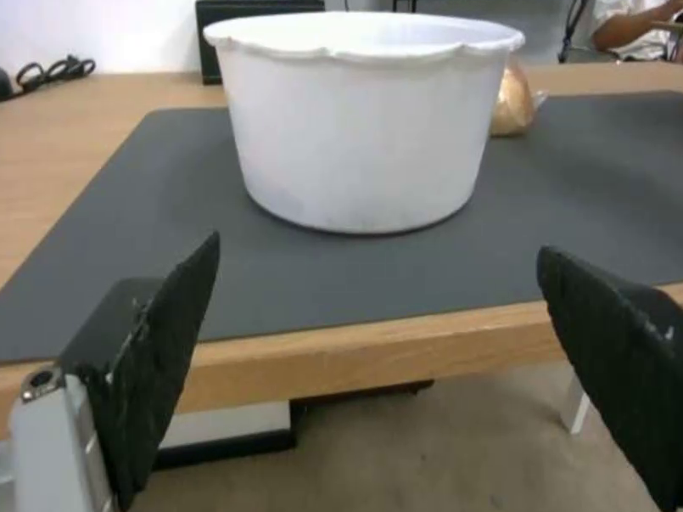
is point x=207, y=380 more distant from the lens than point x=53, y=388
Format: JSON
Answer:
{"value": true}
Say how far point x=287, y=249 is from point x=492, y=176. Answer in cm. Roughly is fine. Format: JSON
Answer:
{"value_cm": 20}
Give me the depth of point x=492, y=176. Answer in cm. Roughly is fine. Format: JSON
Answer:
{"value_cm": 37}
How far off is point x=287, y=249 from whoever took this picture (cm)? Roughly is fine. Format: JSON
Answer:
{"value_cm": 28}
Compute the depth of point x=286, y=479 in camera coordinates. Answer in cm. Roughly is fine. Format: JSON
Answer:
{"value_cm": 109}
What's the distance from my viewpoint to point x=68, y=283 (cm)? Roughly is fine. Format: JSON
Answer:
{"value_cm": 24}
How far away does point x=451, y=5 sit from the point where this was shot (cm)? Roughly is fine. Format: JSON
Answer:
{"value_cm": 296}
